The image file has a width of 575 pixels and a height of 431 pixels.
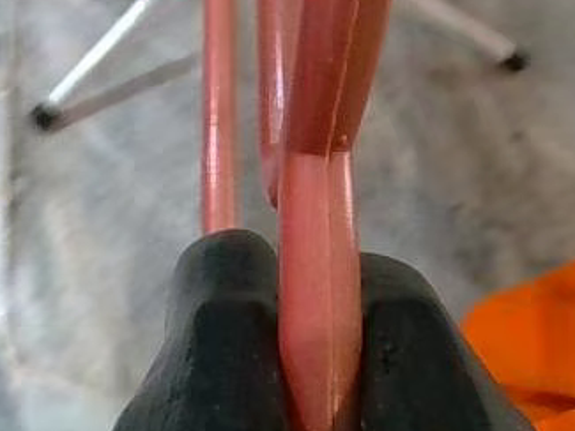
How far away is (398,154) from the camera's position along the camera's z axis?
0.86m

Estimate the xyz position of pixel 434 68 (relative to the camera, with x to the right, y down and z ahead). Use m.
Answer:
(0.185, -0.187, 0.917)

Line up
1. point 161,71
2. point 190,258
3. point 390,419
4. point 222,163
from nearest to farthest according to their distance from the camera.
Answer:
point 390,419 → point 190,258 → point 222,163 → point 161,71

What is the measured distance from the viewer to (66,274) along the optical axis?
779mm

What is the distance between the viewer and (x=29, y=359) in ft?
2.42

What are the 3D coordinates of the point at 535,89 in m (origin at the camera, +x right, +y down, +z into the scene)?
(0.309, -0.158, 0.909)

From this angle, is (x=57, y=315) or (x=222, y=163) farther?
(x=57, y=315)

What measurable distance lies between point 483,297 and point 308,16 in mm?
774

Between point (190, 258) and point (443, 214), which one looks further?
point (443, 214)

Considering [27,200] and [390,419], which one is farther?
[27,200]

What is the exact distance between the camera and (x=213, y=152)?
0.386ft

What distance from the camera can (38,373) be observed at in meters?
0.73

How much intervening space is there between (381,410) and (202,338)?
18 mm

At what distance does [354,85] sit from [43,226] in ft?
2.58

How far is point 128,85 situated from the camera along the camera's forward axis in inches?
34.85

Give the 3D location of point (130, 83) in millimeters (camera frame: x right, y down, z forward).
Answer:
(-198, -165, 887)

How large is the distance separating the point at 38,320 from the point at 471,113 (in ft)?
1.86

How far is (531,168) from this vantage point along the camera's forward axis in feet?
2.84

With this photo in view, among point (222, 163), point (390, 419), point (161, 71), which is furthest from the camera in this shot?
point (161, 71)

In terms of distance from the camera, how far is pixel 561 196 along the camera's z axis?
0.85 metres

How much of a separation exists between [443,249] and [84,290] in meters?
0.41

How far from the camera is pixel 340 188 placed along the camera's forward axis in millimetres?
74

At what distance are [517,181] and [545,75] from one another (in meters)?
0.16
